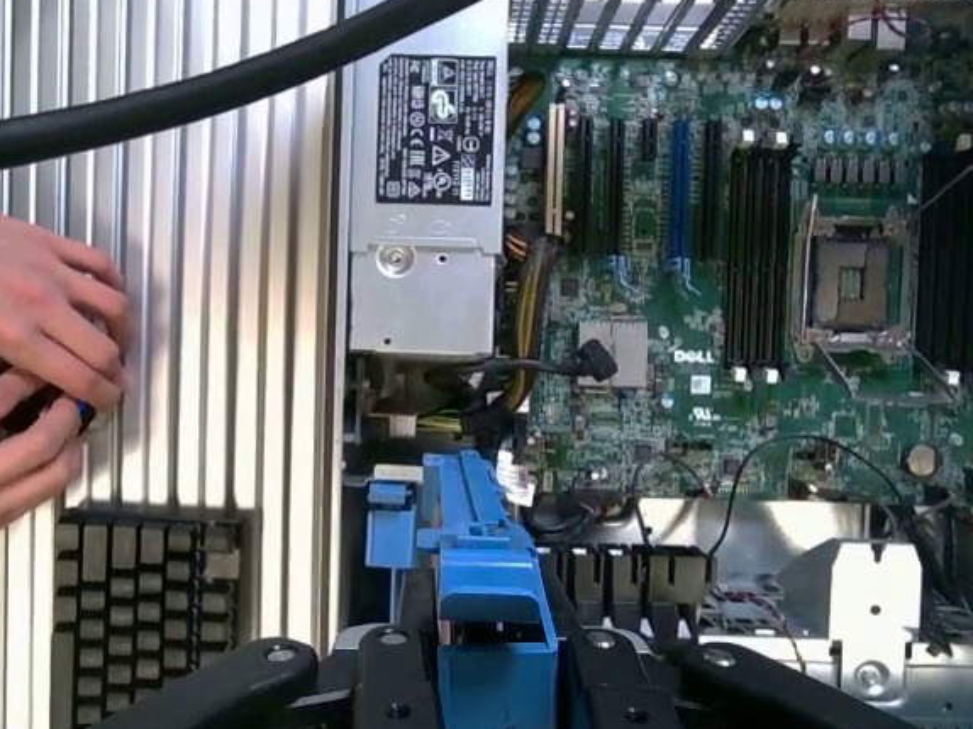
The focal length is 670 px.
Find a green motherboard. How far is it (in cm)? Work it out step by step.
Pixel: (775, 304)
Endpoints: (739, 63), (739, 461)
Span in pixels = 461 - 63 = 398 px
Real span ≈ 26.2 cm
Distance = focal length * real span / span in pixels = 670 * 26.2 / 398 = 44.1 cm
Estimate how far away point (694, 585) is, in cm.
36.6
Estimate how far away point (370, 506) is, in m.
0.303
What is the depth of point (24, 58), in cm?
45.2
